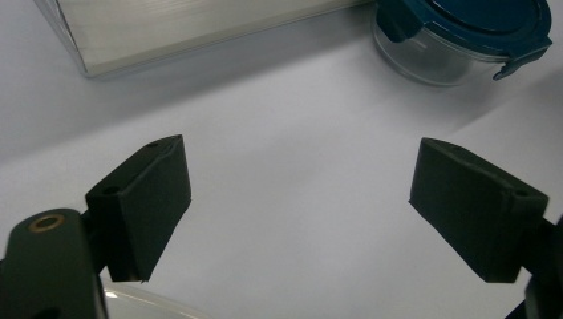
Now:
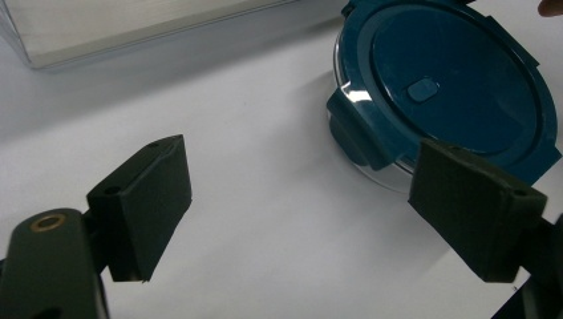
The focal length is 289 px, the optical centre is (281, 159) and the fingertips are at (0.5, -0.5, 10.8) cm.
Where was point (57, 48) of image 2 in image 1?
[109, 59]
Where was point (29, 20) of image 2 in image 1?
[87, 35]
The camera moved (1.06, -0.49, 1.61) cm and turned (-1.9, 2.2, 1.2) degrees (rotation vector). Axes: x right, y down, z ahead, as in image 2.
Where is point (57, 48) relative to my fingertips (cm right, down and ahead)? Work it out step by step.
In image 1: (109, 59)
Lens distortion: small
With the camera's turn undone = (109, 59) rotated by (1.9, -2.2, -1.2) degrees = (89, 49)
Disparity in x = 89 − 57 = 32 px
Pixels from centre = 89 − 281 = -192 px
Depth = (focal length × move right − pixels from centre × move ahead) ÷ disparity = (289 × 1.06 − (-192) × 1.61) ÷ 32 = (306.34 − (-309.12)) ÷ 32 = 615.46 ÷ 32 = 19.2 cm
Right of the camera ≈ -15.0 cm
Down from the camera ≈ -7.5 cm
Offset = (right, down, depth) − fingertips = (-15.0, -7.5, 19.2) − (0.5, -0.5, 10.8) = (-15.5, -7.0, 8.4) cm
Between the fingers? no
